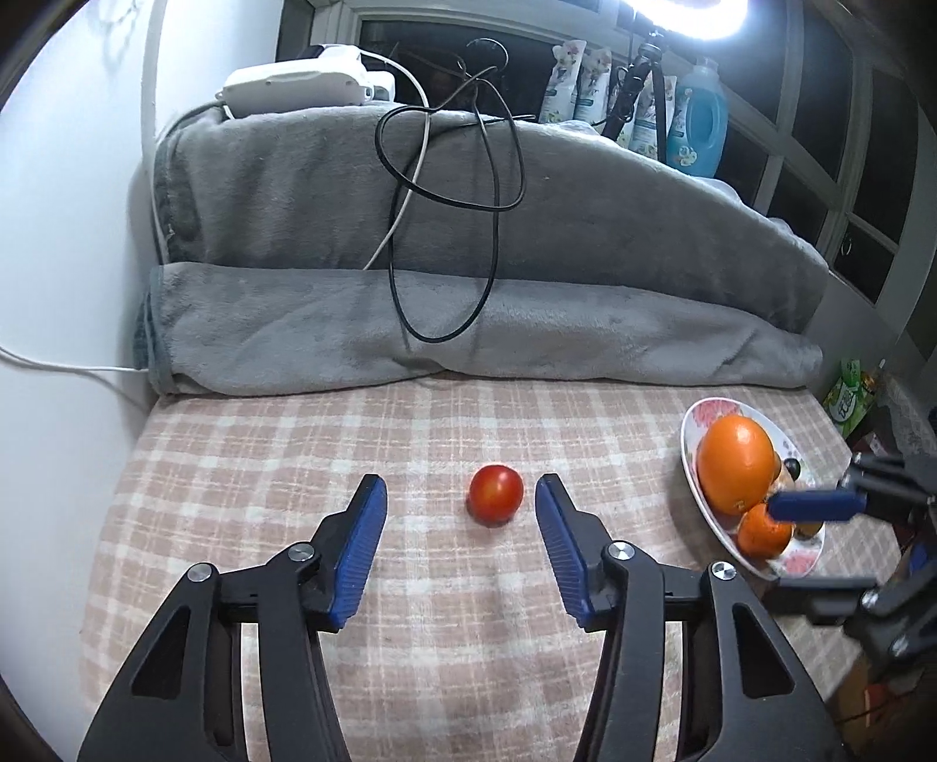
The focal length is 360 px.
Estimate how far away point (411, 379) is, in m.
0.283
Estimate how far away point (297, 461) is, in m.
0.211
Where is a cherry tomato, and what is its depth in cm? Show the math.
Position in the image: (496, 490)
Edge pixels: (490, 524), (500, 464)
Size in pixels = sqrt((500 - 490)^2 + (524 - 464)^2) = 61 px
Real size ≈ 3.5 cm
Depth = focal length * real size / size in pixels = 360 * 3.5 / 61 = 20.7 cm
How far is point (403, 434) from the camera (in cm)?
24.2
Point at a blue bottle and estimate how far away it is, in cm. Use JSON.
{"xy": [694, 152], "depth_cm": 47.1}
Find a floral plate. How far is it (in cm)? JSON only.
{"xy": [701, 411], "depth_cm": 25.8}
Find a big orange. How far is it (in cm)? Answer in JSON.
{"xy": [737, 453], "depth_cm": 18.7}
